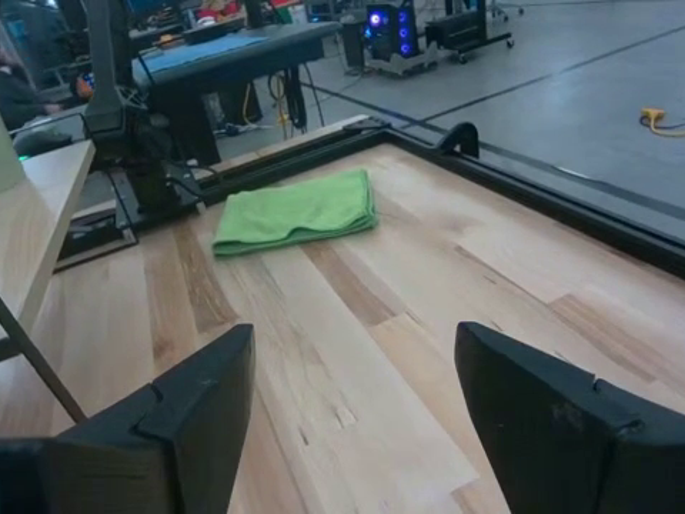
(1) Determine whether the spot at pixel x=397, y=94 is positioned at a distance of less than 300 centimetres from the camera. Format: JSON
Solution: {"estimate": false}
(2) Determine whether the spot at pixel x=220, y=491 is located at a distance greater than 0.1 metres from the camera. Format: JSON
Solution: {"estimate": false}
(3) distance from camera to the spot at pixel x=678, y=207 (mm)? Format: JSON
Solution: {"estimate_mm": 1949}
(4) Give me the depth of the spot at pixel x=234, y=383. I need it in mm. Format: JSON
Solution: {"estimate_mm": 84}
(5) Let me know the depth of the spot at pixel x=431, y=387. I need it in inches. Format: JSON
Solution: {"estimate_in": 12.8}
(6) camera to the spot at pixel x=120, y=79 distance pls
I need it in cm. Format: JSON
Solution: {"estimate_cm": 57.2}
